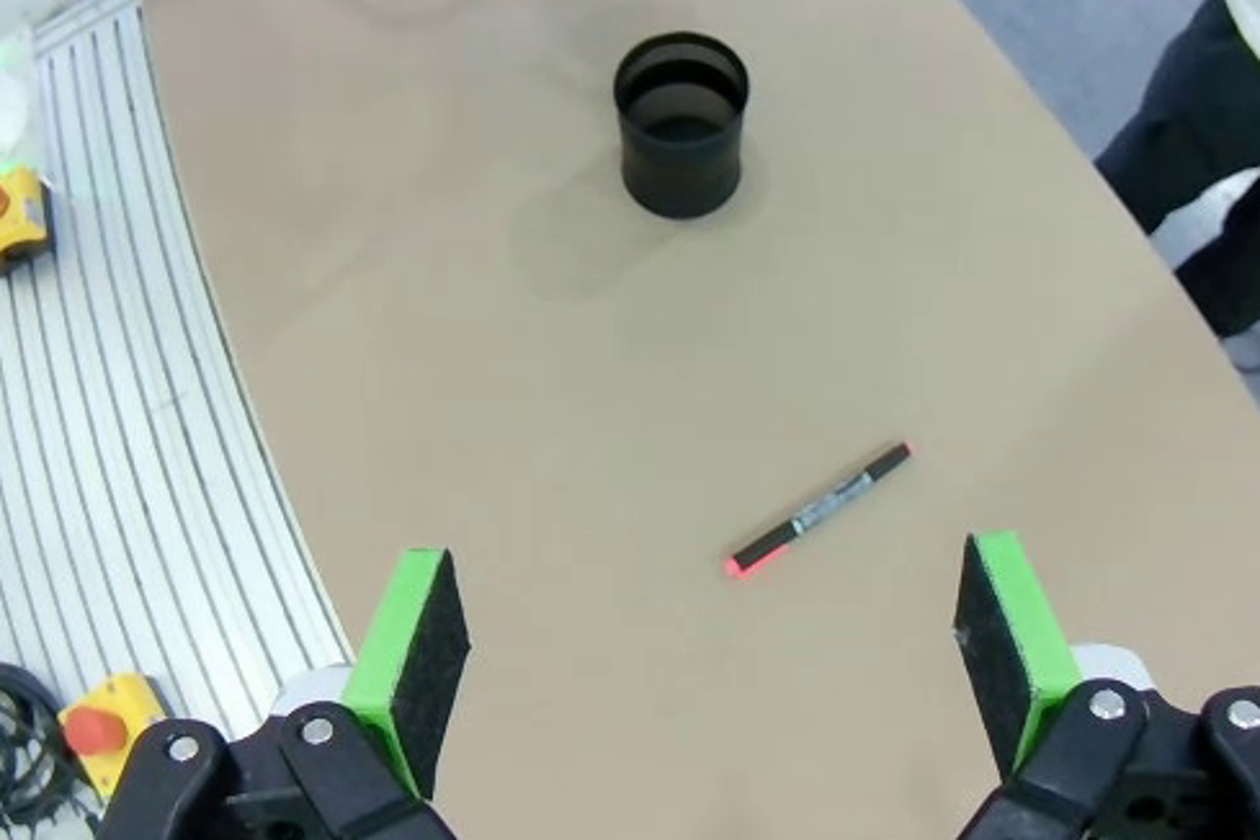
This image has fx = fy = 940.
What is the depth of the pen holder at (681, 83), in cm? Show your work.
True span ~ 12.0 cm
Edge pixels: (681, 34), (681, 217)
Span in pixels = 217 - 34 = 183 px
Distance from the camera = focal length * true span / span in pixels = 940 * 12.0 / 183 = 61.6 cm
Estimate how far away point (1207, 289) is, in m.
1.16
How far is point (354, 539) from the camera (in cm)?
54.5
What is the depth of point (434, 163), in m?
0.64
